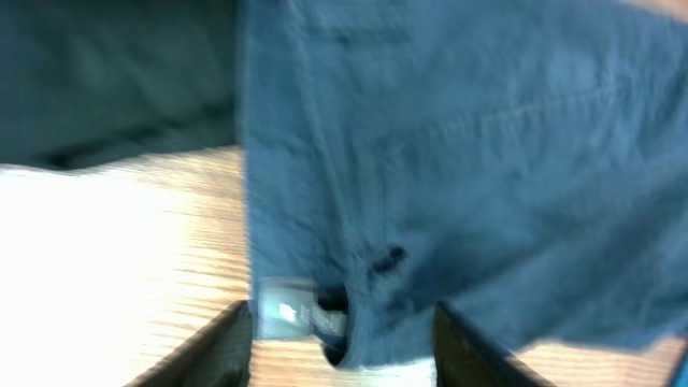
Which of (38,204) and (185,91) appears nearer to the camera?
(185,91)

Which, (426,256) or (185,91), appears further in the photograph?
(426,256)

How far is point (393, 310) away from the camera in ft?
0.625

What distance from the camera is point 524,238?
24.0 cm

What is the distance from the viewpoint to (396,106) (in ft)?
0.555

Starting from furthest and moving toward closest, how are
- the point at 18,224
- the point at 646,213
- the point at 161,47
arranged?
1. the point at 646,213
2. the point at 18,224
3. the point at 161,47

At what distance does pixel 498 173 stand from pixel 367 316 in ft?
0.367

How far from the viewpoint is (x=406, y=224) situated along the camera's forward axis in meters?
0.190

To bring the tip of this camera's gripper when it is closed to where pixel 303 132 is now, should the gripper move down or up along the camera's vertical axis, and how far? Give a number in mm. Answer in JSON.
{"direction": "up", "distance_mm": 65}

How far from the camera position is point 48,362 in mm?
191

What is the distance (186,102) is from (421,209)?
12.9 centimetres

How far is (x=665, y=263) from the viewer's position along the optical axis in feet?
0.944

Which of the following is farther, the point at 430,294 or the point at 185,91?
the point at 430,294

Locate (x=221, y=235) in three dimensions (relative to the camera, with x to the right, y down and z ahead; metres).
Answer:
(-0.071, 0.024, 0.202)

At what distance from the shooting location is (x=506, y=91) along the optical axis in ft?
0.593

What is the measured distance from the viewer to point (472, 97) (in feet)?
0.586

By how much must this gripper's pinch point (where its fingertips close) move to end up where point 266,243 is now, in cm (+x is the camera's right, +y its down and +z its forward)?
(-4.1, -0.8, 8.8)

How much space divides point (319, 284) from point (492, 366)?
0.143 meters

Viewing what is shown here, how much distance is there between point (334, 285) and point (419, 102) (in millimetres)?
109

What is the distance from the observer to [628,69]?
0.192 metres

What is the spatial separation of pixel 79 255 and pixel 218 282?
0.073 m

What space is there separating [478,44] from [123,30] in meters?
0.155

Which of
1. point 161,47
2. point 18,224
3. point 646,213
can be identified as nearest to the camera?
point 161,47

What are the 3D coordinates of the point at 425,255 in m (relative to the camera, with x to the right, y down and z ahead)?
(0.048, 0.036, 0.209)

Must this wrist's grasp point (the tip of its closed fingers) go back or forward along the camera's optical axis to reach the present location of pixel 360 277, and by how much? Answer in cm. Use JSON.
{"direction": "forward", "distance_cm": 7.8}

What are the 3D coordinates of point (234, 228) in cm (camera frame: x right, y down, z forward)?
(-6.4, 2.0, 20.4)

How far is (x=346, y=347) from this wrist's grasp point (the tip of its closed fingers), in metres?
0.105
